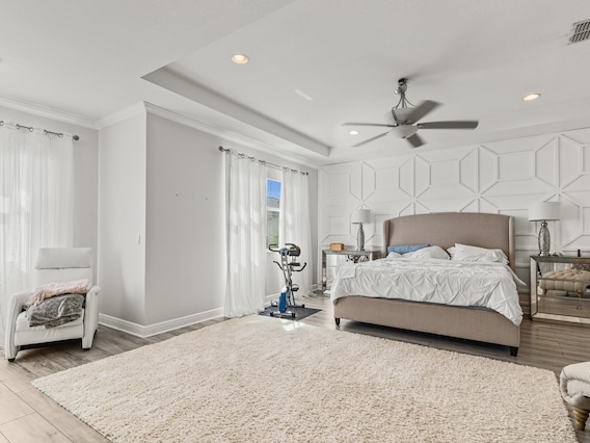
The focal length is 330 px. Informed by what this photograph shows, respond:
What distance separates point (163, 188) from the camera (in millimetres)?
4185

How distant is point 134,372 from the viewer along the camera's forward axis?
2.87m

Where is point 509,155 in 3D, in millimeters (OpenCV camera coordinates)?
(3484, -1071, 5332)

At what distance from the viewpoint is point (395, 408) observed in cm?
226

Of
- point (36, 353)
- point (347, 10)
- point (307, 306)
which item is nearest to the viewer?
point (347, 10)

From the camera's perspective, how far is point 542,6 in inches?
95.2

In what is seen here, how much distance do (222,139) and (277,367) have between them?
11.1ft

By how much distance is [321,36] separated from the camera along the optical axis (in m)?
2.83

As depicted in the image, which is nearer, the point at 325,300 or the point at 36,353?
the point at 36,353

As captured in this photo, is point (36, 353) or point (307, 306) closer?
point (36, 353)

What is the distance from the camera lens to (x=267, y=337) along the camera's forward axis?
384 centimetres

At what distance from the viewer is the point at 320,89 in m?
3.89

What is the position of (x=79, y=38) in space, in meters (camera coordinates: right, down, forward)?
(-1.68, -1.43, 2.63)

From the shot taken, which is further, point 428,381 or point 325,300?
point 325,300

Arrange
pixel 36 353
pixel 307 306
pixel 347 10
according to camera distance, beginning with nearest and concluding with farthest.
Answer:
pixel 347 10, pixel 36 353, pixel 307 306

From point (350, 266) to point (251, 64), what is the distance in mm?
2710

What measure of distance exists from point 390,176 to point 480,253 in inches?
85.7

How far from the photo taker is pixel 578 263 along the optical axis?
4512 mm

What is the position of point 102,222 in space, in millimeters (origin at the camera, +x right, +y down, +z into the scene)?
(-2587, 7, 4519)

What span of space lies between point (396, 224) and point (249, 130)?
3235 millimetres

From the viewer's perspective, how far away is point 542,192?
5076 mm

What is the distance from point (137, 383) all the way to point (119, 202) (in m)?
2.44

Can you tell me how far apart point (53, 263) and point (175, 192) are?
1558mm
